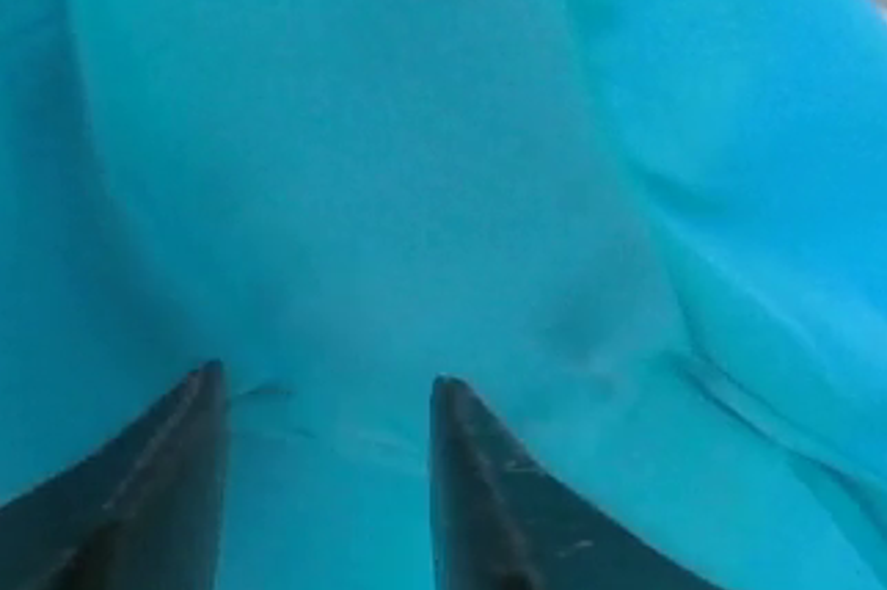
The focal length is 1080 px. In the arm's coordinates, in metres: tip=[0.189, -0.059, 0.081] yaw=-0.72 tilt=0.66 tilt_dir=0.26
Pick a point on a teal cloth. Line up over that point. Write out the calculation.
Teal cloth: pixel (409, 48)
Where the gripper would land: (202, 246)
Gap right in the image ≈ 0.041 m
Gap up in the image ≈ 0.037 m
Image right, in the arm's axes = (cos(yaw), sin(yaw)) = (cos(-0.72), sin(-0.72)) = (0.752, -0.659)
Image up, in the arm's axes = (-sin(yaw), cos(yaw)) = (0.659, 0.752)
Move = gap right * image right + gap up * image up = 0.041 * (0.752, -0.659) + 0.037 * (0.659, 0.752) = (0.055, 0.001) m
Target = tip + move = (0.189, -0.059) + (0.055, 0.001) = (0.244, -0.058) m
Length of the move = sqrt(0.055^2 + 0.001^2) = 0.055 m
Lined up before the move (within 0.02 m)? 0.055 >= 0.02, so no
